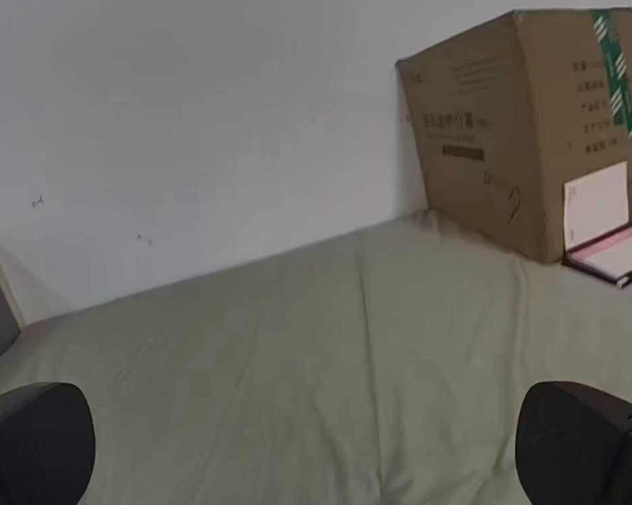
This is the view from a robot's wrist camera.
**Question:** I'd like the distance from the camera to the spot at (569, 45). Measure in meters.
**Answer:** 0.557

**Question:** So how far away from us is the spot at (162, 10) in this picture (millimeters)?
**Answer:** 925

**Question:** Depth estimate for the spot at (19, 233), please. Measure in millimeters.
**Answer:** 1048

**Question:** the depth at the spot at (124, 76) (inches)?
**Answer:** 38.2

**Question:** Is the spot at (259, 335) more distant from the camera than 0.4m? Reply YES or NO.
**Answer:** YES

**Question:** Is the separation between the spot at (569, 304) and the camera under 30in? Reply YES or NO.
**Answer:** YES

